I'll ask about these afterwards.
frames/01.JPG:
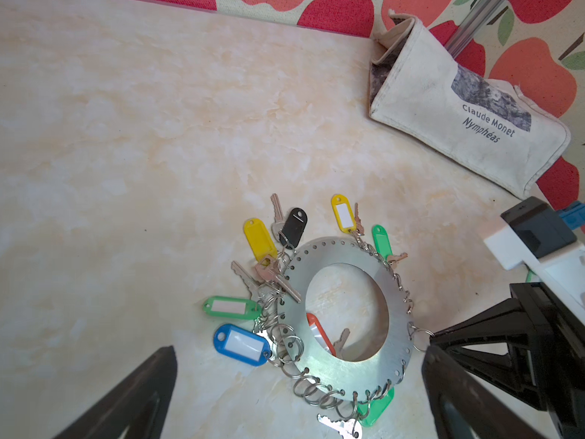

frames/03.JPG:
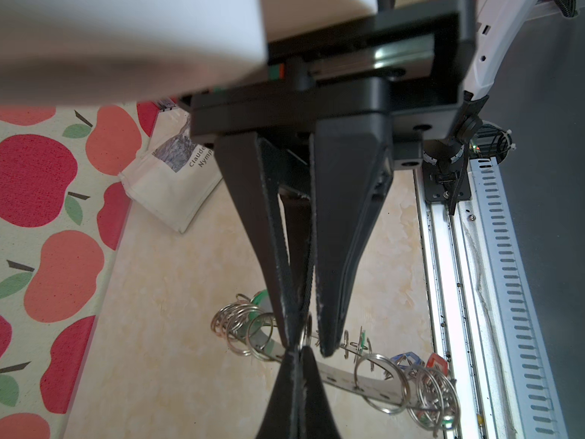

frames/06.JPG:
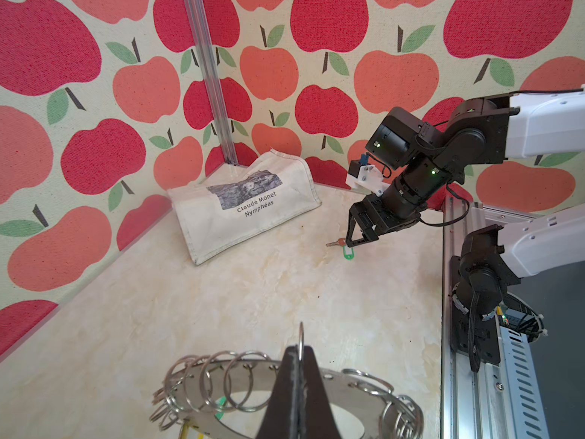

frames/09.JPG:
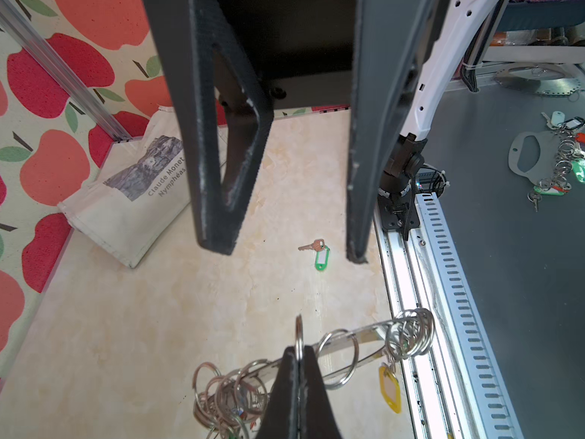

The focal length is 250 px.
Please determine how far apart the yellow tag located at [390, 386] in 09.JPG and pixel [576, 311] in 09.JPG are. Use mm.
301
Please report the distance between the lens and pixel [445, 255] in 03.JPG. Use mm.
407
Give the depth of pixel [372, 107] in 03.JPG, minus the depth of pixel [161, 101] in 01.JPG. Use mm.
-219
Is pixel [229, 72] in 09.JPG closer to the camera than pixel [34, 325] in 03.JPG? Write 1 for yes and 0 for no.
1
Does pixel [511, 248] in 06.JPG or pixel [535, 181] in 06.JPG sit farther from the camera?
pixel [535, 181] in 06.JPG
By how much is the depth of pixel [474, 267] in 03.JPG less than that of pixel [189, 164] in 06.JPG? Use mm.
421
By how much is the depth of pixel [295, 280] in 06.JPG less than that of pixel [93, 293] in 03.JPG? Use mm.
99
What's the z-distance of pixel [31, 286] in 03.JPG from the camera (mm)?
531
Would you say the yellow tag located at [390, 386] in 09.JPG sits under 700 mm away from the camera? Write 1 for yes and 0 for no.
1
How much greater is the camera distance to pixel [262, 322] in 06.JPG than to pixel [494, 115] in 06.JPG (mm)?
209
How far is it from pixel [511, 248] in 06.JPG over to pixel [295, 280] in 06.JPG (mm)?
366
